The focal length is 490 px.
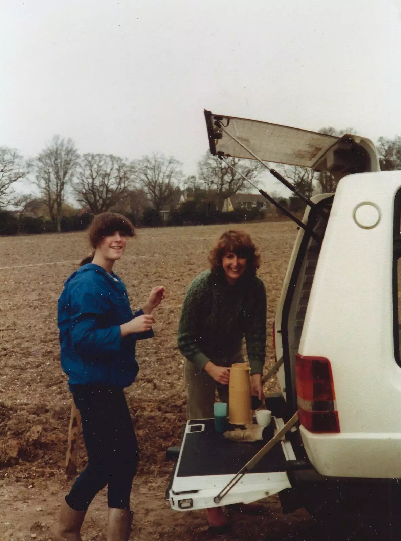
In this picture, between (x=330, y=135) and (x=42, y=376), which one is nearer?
(x=330, y=135)

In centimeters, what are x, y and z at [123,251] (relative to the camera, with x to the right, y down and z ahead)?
(-41, -10, 263)

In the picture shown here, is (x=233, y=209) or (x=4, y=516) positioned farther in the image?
(x=233, y=209)

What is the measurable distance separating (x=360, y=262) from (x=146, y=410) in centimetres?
353

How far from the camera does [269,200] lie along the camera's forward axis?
95.4 inches

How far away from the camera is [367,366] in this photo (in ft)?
5.96

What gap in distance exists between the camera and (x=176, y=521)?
122 inches

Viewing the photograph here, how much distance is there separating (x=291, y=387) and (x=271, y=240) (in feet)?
31.9

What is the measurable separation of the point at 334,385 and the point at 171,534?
174 centimetres

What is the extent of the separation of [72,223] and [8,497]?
6712 mm

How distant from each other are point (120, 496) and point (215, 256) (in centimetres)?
139

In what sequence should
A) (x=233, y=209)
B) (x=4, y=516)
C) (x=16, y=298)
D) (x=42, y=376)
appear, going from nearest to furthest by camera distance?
(x=4, y=516), (x=42, y=376), (x=16, y=298), (x=233, y=209)

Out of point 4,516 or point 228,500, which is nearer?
point 228,500

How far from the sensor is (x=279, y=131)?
260 centimetres

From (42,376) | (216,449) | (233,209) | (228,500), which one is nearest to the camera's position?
(228,500)

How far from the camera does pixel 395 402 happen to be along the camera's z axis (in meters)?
1.80

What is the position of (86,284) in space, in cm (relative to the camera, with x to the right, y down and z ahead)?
(-54, 7, 234)

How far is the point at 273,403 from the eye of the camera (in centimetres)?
299

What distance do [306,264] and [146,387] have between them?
136 inches

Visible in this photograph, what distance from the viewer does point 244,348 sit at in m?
7.57

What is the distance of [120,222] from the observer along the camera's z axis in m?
2.60

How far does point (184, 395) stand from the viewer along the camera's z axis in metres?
5.32

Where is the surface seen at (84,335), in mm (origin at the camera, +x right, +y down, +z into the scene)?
(-533, 302, 2264)
